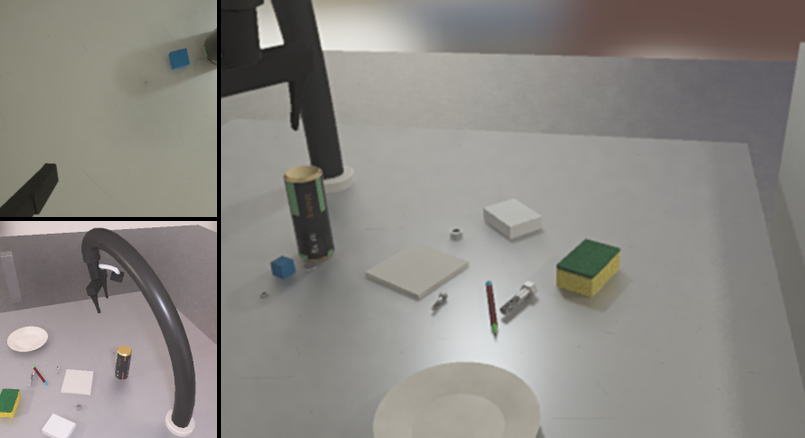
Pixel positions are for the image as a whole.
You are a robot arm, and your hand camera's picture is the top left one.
From the viewpoint of this photo, the cube at 178,58 is 29.8 centimetres away.
The camera depth at the point at 84,51 is 34.0 centimetres.
Straight-line distance, the point at 84,51 to the point at 154,97: 12.4 centimetres.
The distance from the camera to the point at 124,29 is 32.9 centimetres.
Looking through the camera, the point at 187,16 is about 31.4 centimetres away.
The point at 166,161 sits 33.3 centimetres from the camera.
Relative to the camera, the point at 154,97 sits at a depth of 32.9 centimetres.
